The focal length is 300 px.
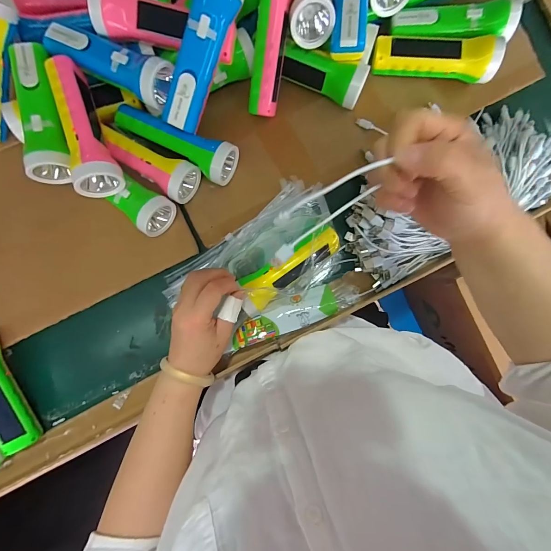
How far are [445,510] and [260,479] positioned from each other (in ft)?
0.423

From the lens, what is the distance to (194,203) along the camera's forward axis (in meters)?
0.417

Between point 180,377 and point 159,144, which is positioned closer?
point 180,377

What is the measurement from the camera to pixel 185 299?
0.329m

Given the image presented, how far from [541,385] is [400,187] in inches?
9.06

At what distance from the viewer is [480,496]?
0.584 feet

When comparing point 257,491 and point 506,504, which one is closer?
point 506,504

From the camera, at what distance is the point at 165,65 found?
344 millimetres

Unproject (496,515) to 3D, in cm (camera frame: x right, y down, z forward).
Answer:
(12.5, 13.6, 16.9)

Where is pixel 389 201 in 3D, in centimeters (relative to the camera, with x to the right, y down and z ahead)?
(9.2, -6.0, 24.0)

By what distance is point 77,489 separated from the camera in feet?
1.817

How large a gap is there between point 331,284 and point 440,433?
9.75 inches

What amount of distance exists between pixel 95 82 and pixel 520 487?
57.2 centimetres

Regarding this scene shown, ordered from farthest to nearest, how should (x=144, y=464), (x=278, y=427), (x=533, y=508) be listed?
1. (x=144, y=464)
2. (x=278, y=427)
3. (x=533, y=508)

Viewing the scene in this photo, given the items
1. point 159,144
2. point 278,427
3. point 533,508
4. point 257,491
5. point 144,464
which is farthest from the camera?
point 159,144

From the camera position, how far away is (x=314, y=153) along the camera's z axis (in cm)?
41.9

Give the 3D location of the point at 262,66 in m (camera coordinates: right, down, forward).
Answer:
(-0.016, -0.260, 0.370)

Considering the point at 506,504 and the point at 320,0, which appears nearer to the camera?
the point at 506,504

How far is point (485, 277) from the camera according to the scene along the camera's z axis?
265mm

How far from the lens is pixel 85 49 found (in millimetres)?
349

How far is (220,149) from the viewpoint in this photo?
1.222 ft

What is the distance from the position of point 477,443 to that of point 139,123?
476mm

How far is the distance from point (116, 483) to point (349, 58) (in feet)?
1.885
